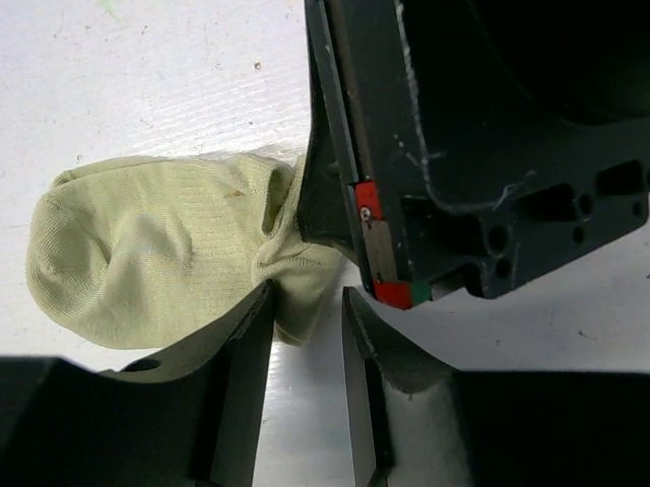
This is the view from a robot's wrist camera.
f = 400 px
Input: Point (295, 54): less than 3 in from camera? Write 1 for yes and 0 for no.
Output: 0
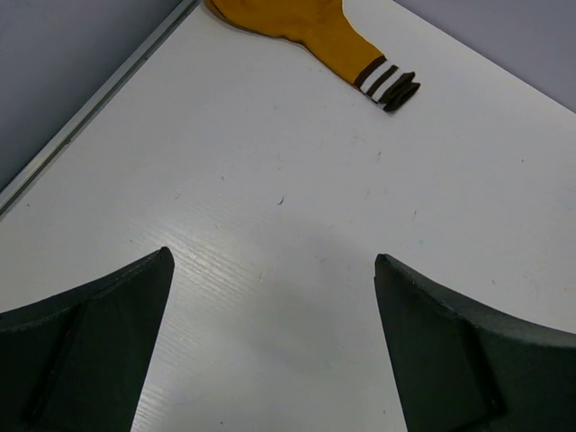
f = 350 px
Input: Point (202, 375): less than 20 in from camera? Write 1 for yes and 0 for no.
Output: 1
